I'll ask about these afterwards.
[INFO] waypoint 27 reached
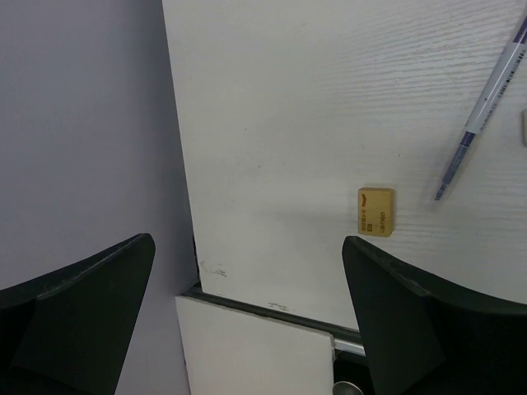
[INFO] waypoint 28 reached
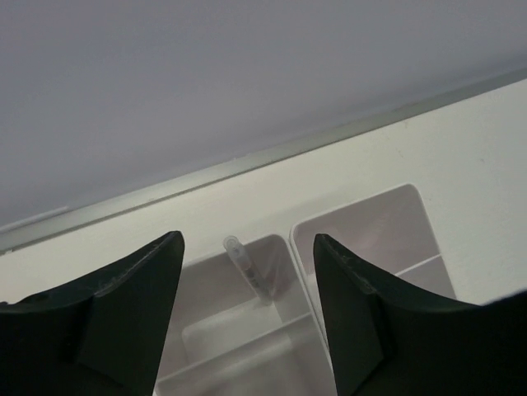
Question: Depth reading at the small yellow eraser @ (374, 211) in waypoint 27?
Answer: That's 218 millimeters.

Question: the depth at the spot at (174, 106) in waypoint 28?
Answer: The camera is 297 millimeters from the spot at (174, 106) in waypoint 28.

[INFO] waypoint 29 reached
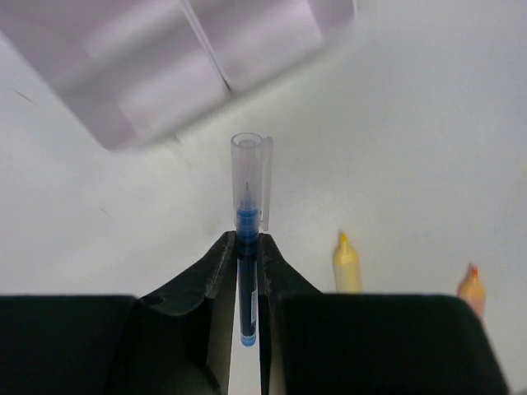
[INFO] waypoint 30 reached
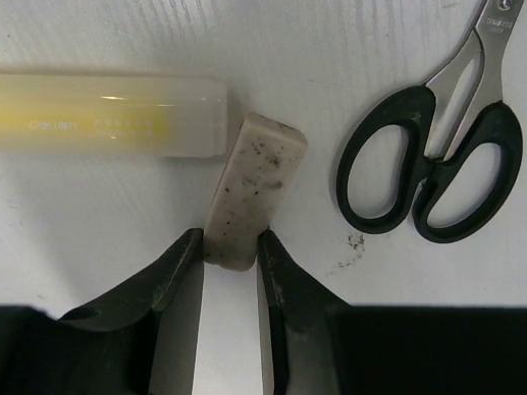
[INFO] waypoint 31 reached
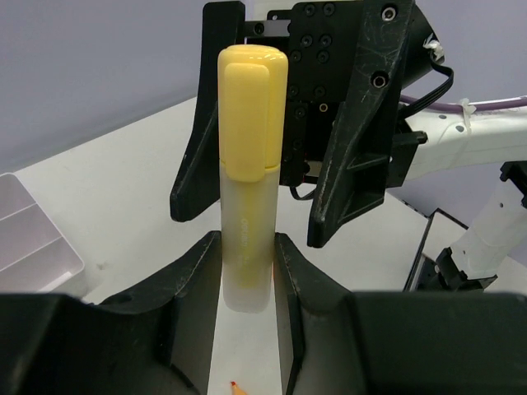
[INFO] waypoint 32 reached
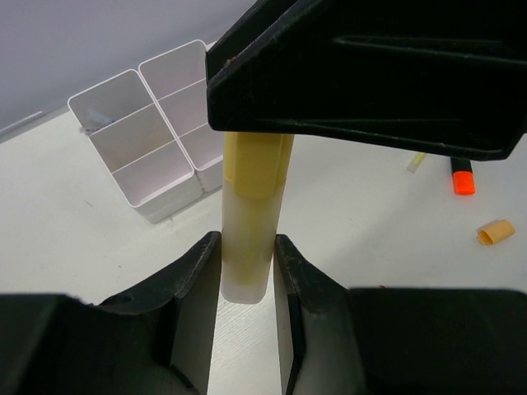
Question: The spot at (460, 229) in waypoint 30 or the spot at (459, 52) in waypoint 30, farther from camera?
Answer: The spot at (460, 229) in waypoint 30, I'd say.

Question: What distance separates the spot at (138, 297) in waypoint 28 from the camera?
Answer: That's 99 millimeters.

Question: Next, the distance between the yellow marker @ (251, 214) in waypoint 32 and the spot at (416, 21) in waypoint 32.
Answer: roughly 78 millimeters

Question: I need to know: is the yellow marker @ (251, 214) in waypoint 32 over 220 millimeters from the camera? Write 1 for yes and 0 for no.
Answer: 0

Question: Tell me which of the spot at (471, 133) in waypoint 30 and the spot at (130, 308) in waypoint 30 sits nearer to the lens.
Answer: Pretty sure it's the spot at (130, 308) in waypoint 30.

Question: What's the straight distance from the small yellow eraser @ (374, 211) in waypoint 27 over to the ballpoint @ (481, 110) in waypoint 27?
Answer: Roughly 85 millimeters in a straight line.

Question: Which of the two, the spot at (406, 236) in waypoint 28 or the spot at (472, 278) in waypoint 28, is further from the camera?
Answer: That's the spot at (472, 278) in waypoint 28.

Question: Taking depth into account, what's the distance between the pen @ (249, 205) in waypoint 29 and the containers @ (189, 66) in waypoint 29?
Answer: Roughly 206 millimeters.

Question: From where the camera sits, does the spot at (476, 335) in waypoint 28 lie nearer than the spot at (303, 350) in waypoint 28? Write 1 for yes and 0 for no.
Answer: 1

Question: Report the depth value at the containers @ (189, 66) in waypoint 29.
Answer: The camera is 291 millimeters from the containers @ (189, 66) in waypoint 29.

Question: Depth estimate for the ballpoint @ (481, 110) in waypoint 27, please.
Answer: 181 millimeters, roughly.

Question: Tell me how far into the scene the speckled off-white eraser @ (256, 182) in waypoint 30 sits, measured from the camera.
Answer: Approximately 127 millimeters.

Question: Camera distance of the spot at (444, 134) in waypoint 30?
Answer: Looks like 128 millimeters.

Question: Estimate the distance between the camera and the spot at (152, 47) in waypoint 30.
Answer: Around 113 millimeters.

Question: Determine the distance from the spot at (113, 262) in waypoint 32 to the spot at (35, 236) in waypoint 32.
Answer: The distance is about 131 millimeters.

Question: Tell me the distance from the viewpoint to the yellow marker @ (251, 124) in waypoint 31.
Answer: 106 millimeters, roughly.

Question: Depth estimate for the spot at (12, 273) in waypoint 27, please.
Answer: Depth: 227 millimeters.

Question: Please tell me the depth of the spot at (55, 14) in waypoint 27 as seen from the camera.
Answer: 242 millimeters from the camera.

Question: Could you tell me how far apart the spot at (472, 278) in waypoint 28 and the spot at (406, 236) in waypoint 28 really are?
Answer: It comes to 152 millimeters.

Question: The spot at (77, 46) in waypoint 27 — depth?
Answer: The depth is 256 millimeters.

